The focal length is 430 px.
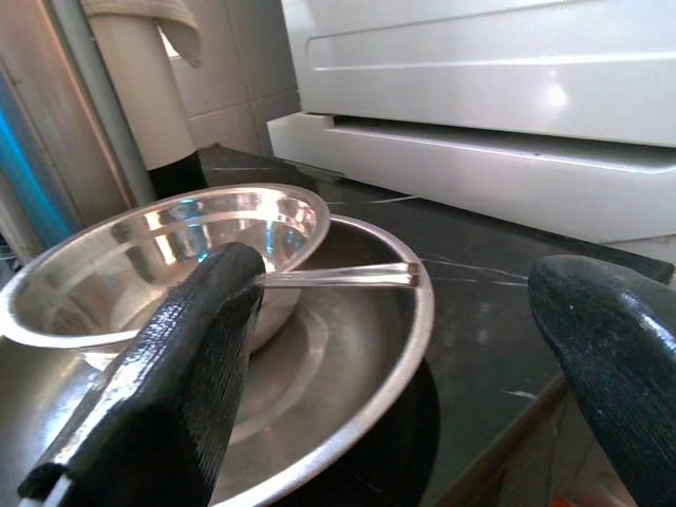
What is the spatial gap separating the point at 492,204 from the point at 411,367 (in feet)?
0.759

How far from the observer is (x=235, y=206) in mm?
231

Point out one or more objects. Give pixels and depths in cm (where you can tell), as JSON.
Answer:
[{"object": "utensil handle", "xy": [338, 275]}, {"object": "wide steel plate", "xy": [349, 412]}, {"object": "white appliance", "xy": [474, 86], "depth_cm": 31.7}, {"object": "steel bowl", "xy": [160, 264], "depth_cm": 22.5}]

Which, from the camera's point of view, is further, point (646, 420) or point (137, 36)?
point (137, 36)

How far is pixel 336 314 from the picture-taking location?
0.694ft

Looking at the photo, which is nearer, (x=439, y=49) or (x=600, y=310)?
(x=600, y=310)

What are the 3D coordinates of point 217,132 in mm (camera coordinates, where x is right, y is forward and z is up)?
(-196, 645, 172)

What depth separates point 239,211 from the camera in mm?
231

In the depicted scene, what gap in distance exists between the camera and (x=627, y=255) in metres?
0.232

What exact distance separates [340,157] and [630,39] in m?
0.297

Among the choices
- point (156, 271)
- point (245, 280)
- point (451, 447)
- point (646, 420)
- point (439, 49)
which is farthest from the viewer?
point (439, 49)

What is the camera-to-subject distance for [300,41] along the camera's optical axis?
46.4cm

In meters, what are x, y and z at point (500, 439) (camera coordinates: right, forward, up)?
(0.056, 0.154, -0.071)

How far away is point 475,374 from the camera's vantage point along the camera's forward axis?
0.592 ft

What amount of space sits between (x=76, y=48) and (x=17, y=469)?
0.844ft

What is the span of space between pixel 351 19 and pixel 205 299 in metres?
0.388

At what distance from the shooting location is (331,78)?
448 mm

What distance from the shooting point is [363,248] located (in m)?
0.221
